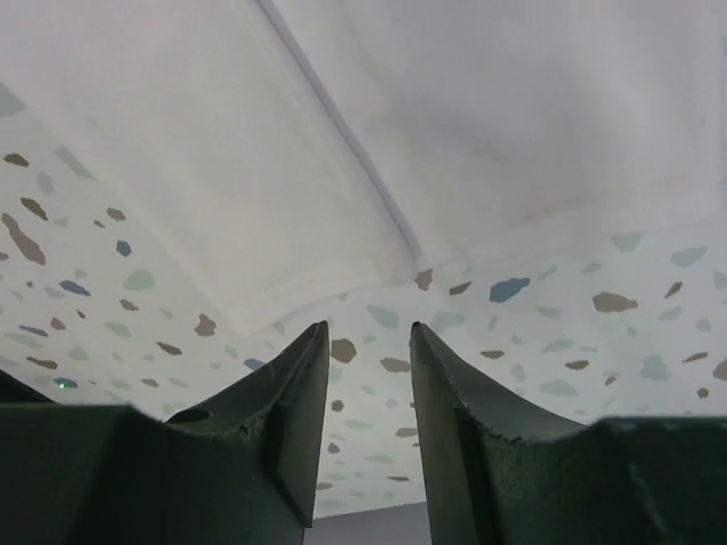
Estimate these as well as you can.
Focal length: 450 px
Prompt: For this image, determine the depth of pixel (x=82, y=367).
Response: 0.292m

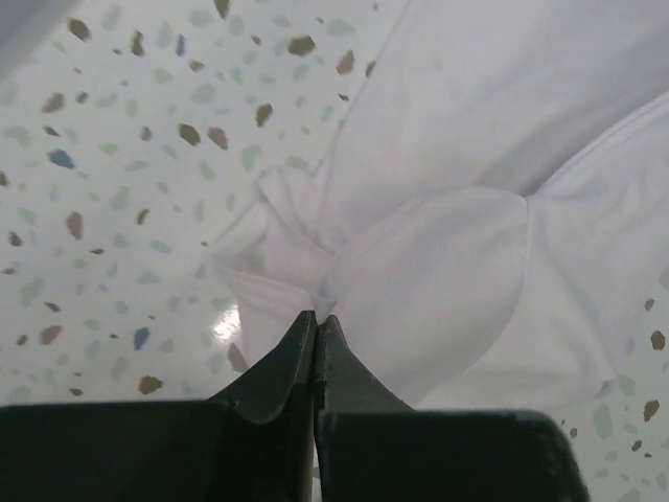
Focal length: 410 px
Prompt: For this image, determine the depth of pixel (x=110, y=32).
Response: 0.317m

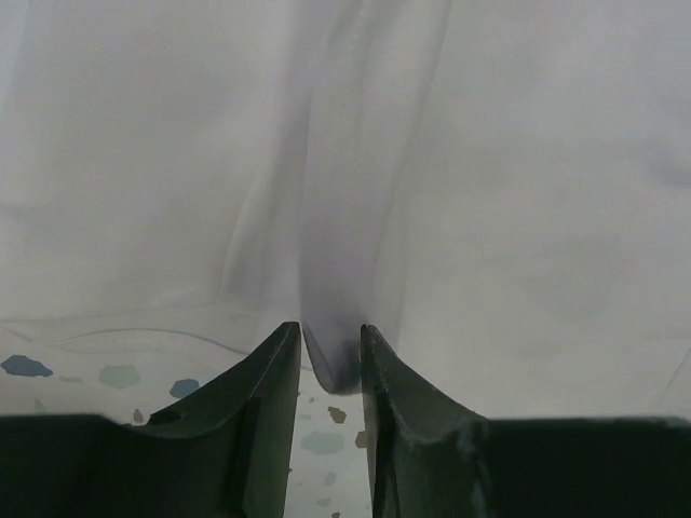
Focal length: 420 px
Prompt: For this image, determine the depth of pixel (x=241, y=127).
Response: 0.161m

